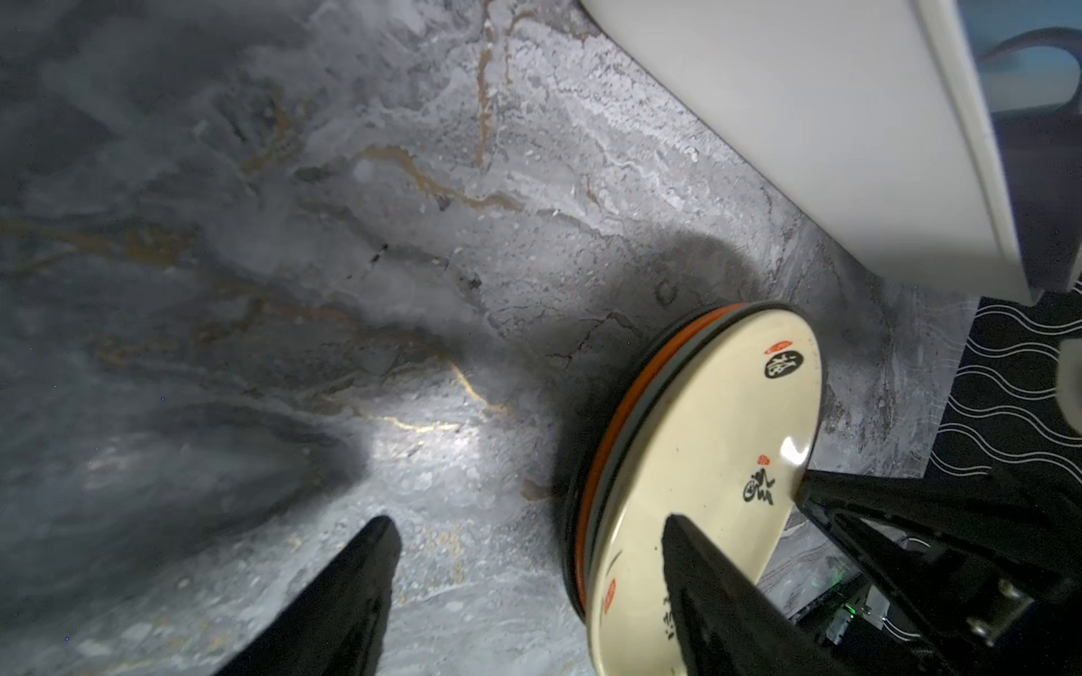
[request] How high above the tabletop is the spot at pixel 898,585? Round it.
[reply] 8 centimeters
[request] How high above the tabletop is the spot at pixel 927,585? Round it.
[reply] 8 centimeters
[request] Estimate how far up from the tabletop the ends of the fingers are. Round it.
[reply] 4 centimeters
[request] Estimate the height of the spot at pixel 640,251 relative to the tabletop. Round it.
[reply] 0 centimeters
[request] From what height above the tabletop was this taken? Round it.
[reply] 11 centimeters
